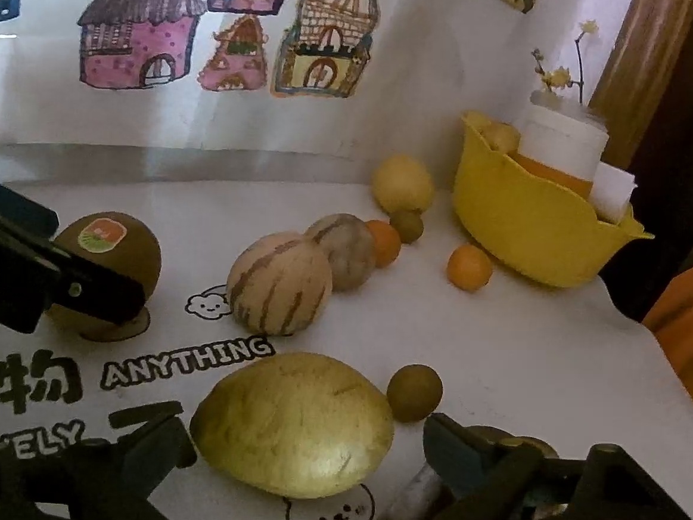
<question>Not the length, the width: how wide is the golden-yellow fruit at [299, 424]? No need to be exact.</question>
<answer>6 cm</answer>
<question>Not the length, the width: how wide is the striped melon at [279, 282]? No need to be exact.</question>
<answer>5 cm</answer>
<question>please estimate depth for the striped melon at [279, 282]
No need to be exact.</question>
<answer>21 cm</answer>
